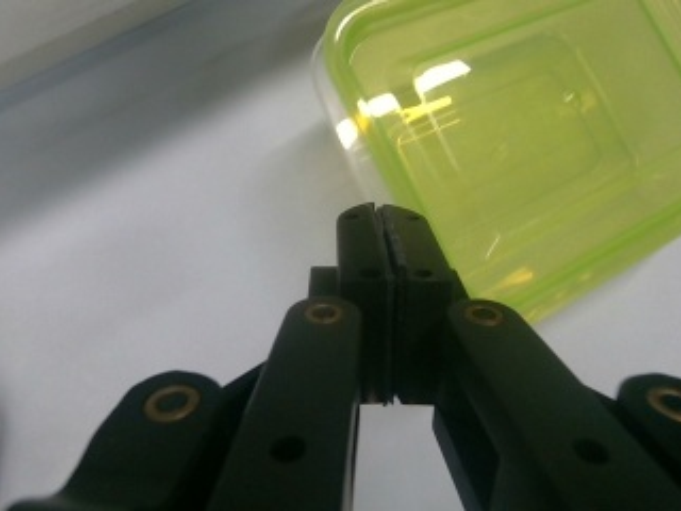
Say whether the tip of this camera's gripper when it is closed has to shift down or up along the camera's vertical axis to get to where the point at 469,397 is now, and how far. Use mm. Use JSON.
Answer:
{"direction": "down", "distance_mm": 25}

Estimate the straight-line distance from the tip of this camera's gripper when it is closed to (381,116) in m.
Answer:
0.080

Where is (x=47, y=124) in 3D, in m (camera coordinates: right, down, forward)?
(-0.101, -0.045, 0.160)

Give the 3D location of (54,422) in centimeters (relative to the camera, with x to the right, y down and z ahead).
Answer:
(-8.9, 5.2, 14.4)

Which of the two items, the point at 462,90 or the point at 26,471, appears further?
the point at 462,90

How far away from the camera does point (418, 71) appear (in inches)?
6.95

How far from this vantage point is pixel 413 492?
163mm

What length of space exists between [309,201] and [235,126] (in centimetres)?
3.9

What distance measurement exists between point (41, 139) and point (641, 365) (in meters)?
0.248

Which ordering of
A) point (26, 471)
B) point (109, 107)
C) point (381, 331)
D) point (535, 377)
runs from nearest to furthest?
1. point (535, 377)
2. point (381, 331)
3. point (26, 471)
4. point (109, 107)

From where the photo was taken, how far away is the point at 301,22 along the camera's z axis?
0.187 meters

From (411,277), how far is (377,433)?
0.325 feet

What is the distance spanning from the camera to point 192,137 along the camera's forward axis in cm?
17.0

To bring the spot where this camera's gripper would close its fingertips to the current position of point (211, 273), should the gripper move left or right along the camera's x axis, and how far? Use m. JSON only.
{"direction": "left", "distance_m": 0.051}

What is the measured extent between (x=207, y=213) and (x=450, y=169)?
0.090m

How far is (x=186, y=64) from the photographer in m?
0.174

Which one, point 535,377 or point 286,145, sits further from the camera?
point 286,145

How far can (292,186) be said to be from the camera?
17.4 centimetres

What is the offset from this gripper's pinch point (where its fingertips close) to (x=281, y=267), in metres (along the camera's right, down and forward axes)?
(-0.027, 0.009, 0.060)

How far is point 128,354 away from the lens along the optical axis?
152 mm

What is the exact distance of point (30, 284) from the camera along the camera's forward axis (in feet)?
0.494

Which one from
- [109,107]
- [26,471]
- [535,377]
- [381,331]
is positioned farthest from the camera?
[109,107]

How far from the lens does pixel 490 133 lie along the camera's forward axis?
17.5 cm

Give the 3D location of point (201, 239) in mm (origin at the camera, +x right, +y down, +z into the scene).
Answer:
(-49, -6, 164)

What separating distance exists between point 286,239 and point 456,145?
0.239 feet

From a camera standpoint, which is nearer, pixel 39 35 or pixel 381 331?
pixel 381 331

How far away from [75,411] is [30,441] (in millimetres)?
14
